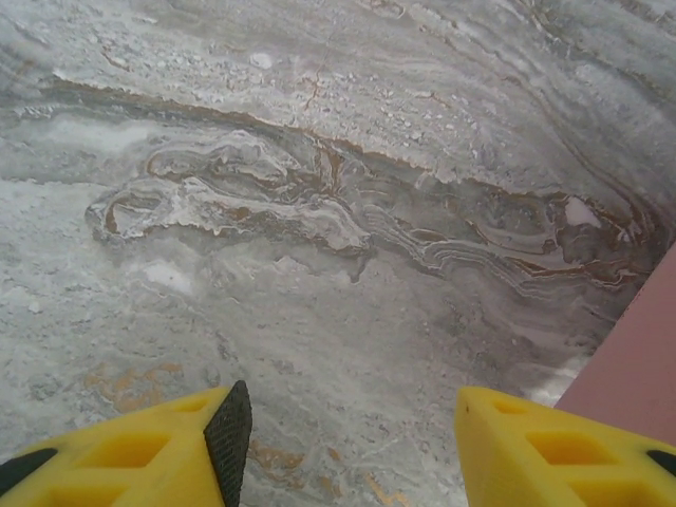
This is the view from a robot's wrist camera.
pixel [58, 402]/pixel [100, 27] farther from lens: pixel [100, 27]
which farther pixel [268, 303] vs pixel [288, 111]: pixel [288, 111]
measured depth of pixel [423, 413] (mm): 150
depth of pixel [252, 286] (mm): 152
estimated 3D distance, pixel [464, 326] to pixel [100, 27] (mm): 202
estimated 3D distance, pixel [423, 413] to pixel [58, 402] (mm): 118
